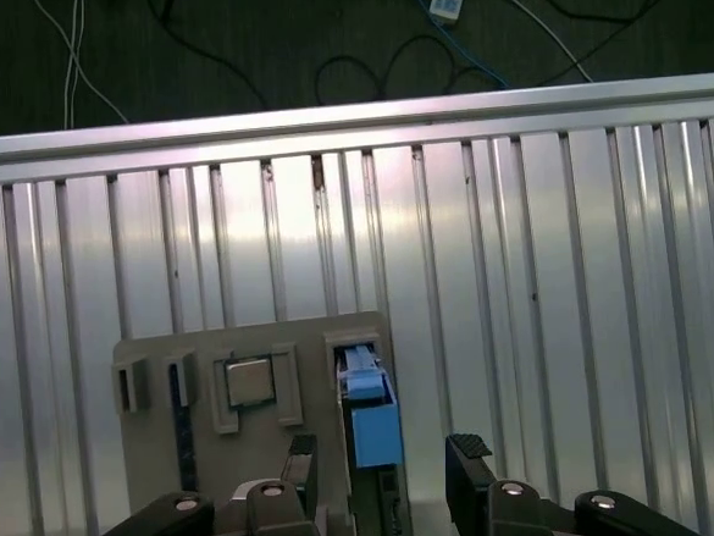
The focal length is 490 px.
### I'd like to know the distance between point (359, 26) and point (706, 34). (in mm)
927 millimeters.

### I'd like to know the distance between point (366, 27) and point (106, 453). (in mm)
1172 millimeters.

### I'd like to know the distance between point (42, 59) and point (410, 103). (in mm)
1240 millimeters.

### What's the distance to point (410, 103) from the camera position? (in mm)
384 millimeters.

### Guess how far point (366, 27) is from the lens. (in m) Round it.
1.23 meters.

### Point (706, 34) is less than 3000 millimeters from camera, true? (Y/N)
Y.

